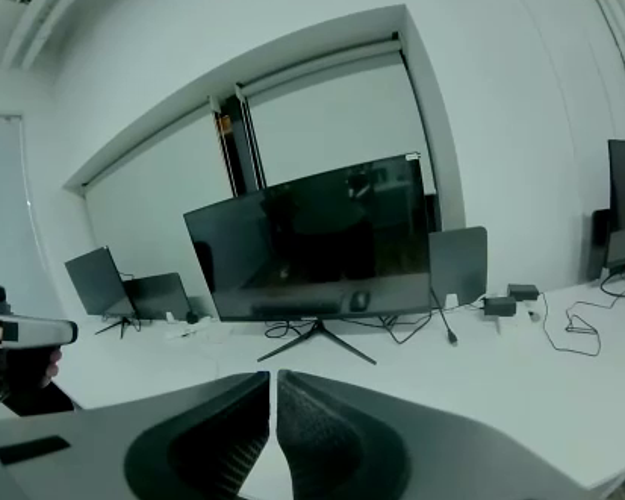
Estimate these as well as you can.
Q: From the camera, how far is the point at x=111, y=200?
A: 114.1 centimetres.
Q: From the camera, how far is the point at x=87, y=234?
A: 125.2 centimetres.
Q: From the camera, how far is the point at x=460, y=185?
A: 64.9 centimetres.
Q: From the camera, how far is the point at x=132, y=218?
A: 111.6 centimetres.
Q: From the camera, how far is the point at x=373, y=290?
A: 52.9 centimetres.
